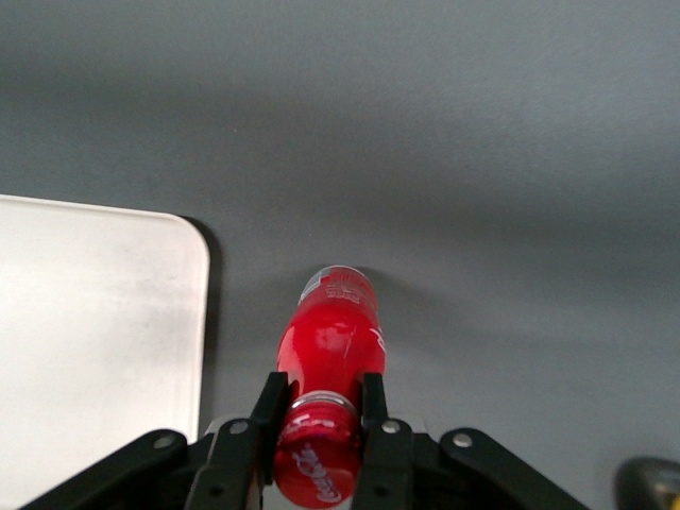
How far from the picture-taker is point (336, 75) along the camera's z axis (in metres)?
0.300

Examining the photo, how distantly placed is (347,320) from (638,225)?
0.272 meters

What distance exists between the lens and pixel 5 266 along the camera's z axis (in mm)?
314

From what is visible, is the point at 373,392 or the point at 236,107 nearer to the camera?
the point at 373,392

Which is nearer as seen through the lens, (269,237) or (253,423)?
(253,423)

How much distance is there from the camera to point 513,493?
0.082 metres

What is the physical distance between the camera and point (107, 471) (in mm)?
94

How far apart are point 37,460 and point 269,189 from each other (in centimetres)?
29.5

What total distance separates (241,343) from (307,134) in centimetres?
17.0

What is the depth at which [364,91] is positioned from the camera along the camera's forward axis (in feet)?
0.989

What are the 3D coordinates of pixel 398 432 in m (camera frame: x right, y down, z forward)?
(0.014, 0.046, 0.105)

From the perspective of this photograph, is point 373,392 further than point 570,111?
No

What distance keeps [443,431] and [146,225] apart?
28.8cm

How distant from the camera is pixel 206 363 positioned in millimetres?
326

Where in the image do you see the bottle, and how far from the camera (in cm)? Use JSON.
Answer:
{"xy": [332, 332], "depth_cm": 16.5}

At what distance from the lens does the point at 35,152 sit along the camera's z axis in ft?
0.998

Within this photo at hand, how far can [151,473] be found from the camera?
0.097m

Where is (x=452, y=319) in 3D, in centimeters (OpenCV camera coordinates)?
(8.5, 5.0, 32.3)
